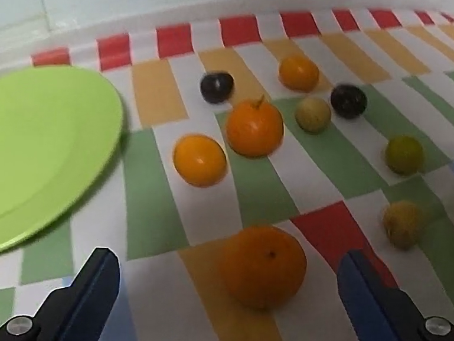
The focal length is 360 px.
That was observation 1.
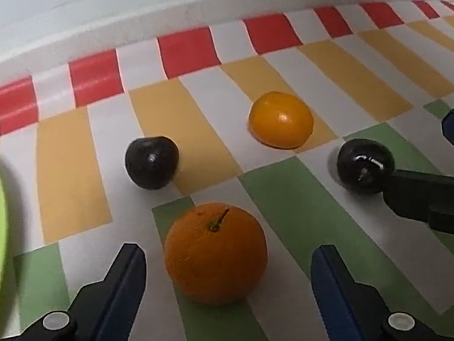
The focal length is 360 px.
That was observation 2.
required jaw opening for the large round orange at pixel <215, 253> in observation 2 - 3.9 cm
